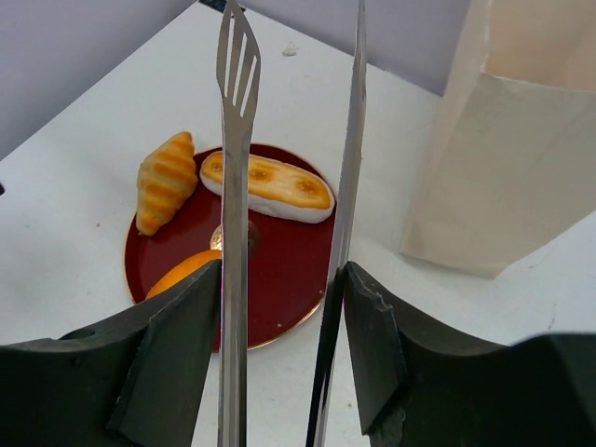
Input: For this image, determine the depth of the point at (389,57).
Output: 59.7 cm.
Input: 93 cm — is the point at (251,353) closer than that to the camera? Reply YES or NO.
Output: YES.
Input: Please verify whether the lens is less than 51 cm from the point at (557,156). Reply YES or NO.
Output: YES.
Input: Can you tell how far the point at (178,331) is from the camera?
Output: 9.4 cm.
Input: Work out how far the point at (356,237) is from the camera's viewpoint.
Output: 49.5 cm.
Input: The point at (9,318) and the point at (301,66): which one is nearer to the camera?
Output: The point at (9,318).
